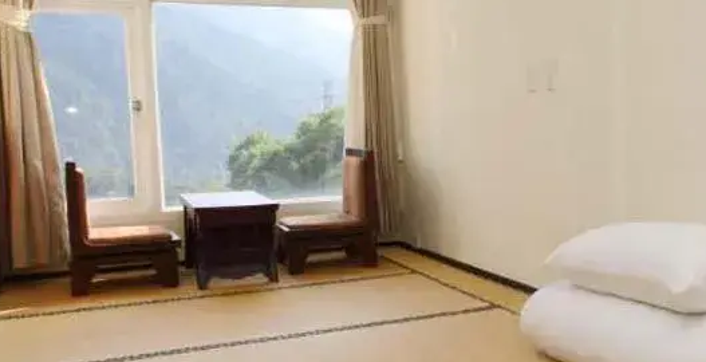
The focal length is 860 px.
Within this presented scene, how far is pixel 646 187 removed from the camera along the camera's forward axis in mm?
3140

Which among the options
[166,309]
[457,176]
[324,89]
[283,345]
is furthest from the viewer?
[324,89]

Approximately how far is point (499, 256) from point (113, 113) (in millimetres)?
2438

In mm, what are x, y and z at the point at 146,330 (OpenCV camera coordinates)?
(-798, 596, 3538)

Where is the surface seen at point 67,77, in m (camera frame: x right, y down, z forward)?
(-1.55, -0.56, 5.15)

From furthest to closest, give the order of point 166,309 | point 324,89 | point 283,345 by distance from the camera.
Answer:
point 324,89 > point 166,309 > point 283,345

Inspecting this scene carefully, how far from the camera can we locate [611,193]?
334cm

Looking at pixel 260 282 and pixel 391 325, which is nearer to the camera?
pixel 391 325

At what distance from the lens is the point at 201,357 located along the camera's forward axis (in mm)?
3061

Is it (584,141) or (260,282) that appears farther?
(260,282)

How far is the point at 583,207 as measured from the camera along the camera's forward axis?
3.50 metres

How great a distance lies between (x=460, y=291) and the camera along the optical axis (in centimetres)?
400

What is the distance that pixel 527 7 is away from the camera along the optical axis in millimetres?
3907

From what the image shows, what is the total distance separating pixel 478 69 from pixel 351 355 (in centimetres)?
199

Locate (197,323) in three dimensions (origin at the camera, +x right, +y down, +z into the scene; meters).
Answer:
(-0.62, 0.59, 3.62)

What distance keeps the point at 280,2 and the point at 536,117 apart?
2184 mm

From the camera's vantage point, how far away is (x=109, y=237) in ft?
14.5

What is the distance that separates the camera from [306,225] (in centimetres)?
474

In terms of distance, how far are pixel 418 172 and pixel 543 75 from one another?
160 centimetres

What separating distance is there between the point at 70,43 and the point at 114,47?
226 mm

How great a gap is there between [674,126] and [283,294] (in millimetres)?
2048

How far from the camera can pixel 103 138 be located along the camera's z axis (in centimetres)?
526
